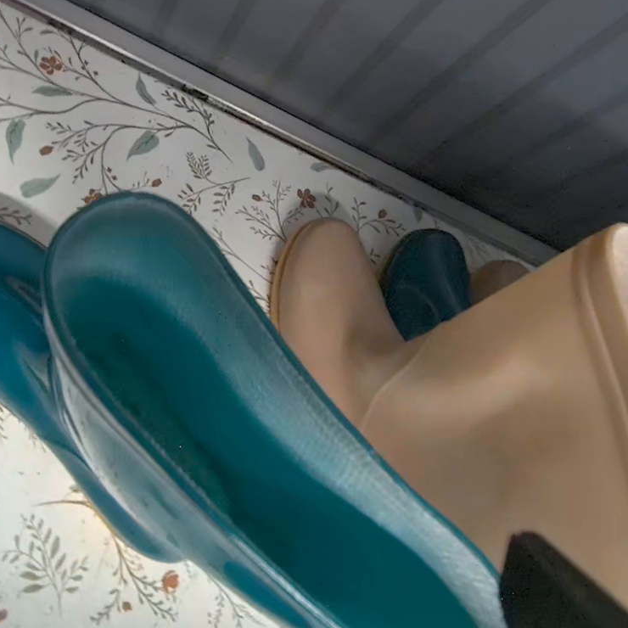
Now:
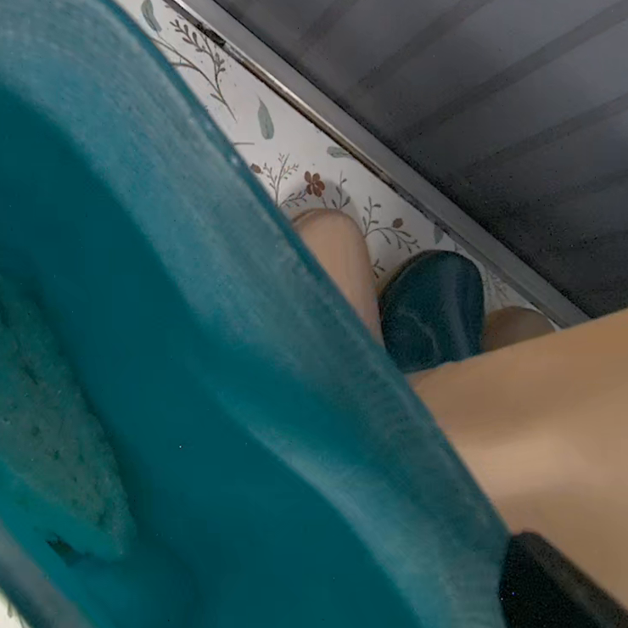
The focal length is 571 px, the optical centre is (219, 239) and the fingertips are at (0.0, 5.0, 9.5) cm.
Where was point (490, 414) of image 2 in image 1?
[479, 352]
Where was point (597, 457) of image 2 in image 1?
[546, 366]
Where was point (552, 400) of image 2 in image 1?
[514, 334]
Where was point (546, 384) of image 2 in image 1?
[508, 325]
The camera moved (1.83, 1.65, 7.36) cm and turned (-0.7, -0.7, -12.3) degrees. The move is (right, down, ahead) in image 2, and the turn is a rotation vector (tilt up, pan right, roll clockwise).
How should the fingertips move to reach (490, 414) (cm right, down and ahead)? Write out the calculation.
In image 1: (479, 352)
Lens distortion: small
Without the rotation = (479, 352) rotated by (0.7, 0.7, 12.3) degrees = (457, 399)
Parallax in x = 457 - 490 = -33 px
Pixels from centre = 457 - 219 = 238 px
Depth = (focal length × move right - pixels from centre × move ahead) / parallax = (571 × 1.83 - 238 × 7.36) / (-33) = (1044.93 - 1751.68) / (-33) = -706.75 / (-33) = 21.4 cm
Right of the camera ≈ 10.2 cm
Down from the camera ≈ 6.2 cm
Offset = (right, down, depth) - fingertips = (10.2, 6.2, 21.4) - (0.0, 5.0, 9.5) = (10.2, 1.2, 11.9) cm
Between the fingers? no
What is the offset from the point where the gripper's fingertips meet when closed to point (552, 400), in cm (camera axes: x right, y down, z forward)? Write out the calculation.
In image 1: (514, 334)
Lens distortion: small
Without the rotation = (514, 334) rotated by (0.7, 0.7, 12.3) degrees = (496, 389)
Parallax in x = 496 - 552 = -56 px
Pixels from centre = 496 - 219 = 277 px
Depth = (focal length × move right - pixels from centre × move ahead) / parallax = (571 × 1.83 - 277 × 7.36) / (-56) = (1044.93 - 2038.72) / (-56) = -993.79 / (-56) = 17.7 cm
Right of the camera ≈ 10.4 cm
Down from the camera ≈ 4.6 cm
Offset = (right, down, depth) - fingertips = (10.4, 4.6, 17.7) - (0.0, 5.0, 9.5) = (10.4, -0.4, 8.2) cm
Between the fingers? no
